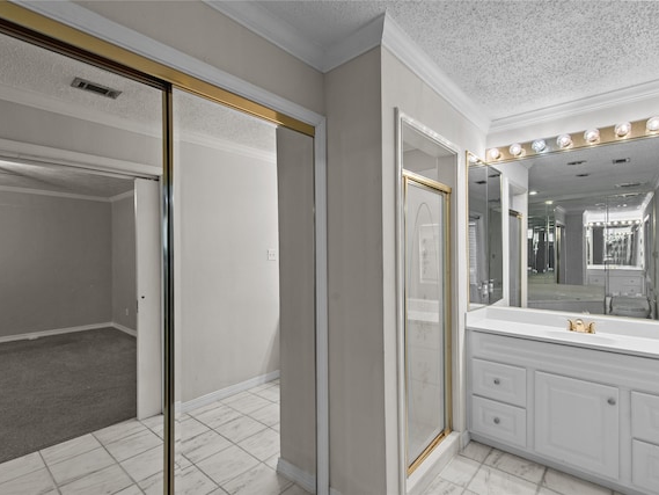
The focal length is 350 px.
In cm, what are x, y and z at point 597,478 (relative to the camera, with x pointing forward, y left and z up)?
(211, -159, -137)

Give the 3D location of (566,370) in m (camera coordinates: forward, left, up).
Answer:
(2.20, -1.47, -0.76)

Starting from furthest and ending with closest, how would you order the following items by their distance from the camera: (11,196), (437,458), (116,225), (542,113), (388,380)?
(542,113) → (437,458) → (388,380) → (116,225) → (11,196)

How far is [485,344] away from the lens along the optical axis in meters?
2.53

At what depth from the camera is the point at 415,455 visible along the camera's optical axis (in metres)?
2.15

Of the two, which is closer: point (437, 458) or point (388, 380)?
point (388, 380)

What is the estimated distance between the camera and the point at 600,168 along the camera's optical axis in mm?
2544

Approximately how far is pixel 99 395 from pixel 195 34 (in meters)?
1.49

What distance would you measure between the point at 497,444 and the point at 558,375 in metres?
0.68

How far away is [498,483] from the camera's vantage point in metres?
2.11

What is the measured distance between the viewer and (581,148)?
2.60 metres

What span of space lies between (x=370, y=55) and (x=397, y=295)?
124 centimetres

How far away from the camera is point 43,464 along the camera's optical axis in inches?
48.0

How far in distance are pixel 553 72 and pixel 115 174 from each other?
8.16 feet

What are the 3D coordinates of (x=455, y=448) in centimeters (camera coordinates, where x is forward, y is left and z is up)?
(241, -86, -138)

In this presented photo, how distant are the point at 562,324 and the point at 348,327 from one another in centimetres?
185

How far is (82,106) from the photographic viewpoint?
121 centimetres

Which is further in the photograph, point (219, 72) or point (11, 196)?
point (219, 72)

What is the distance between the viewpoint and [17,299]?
3.81ft

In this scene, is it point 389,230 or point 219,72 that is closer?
point 219,72

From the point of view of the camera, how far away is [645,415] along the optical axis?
1.96 m

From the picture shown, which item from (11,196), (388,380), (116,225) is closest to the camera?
(11,196)

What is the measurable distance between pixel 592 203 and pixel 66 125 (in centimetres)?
311
